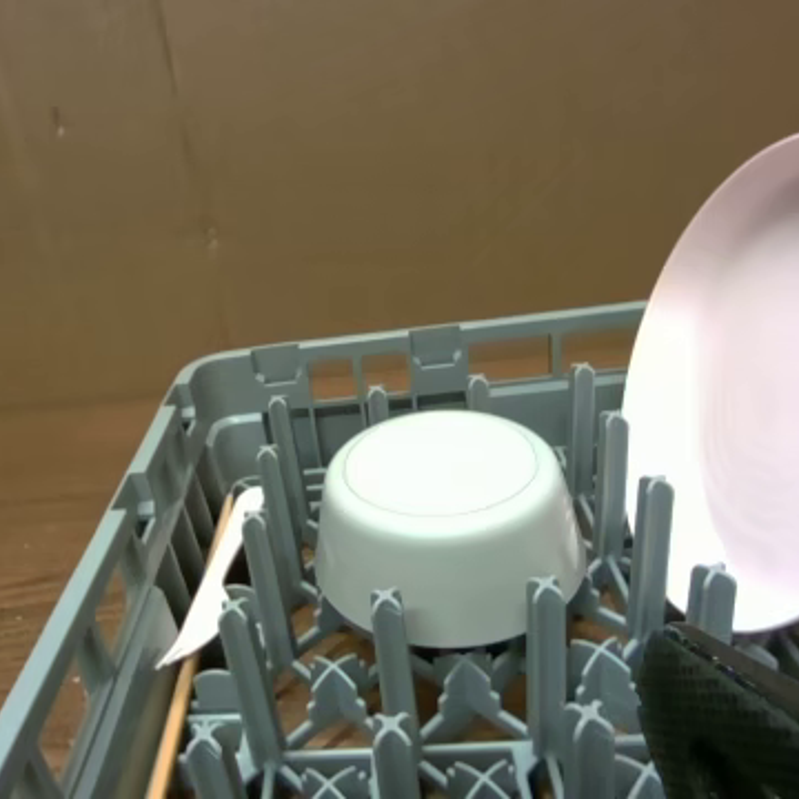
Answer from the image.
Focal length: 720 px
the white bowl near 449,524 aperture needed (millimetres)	102
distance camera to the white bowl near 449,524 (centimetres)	26.6
